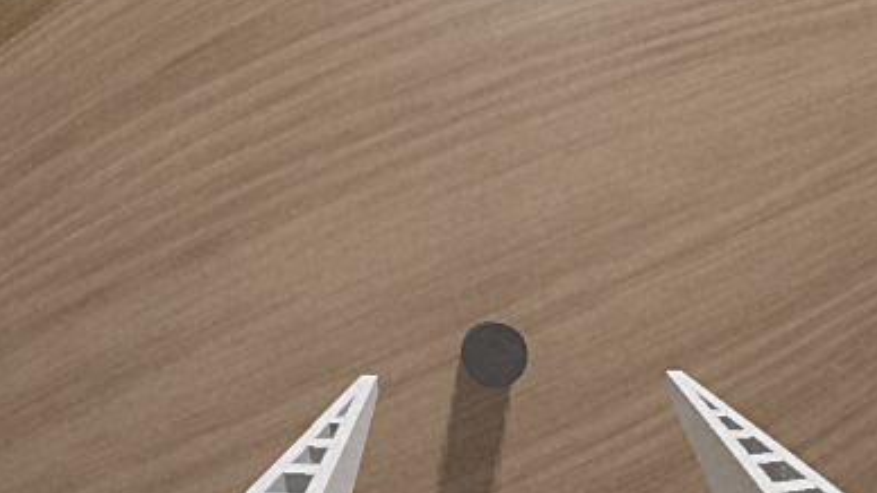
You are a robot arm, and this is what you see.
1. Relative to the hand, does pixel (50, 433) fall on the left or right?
Left
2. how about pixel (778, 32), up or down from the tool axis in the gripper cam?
Up
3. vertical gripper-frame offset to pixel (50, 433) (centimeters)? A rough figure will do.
Down 6 cm
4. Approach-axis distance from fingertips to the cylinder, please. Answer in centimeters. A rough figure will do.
~4 cm
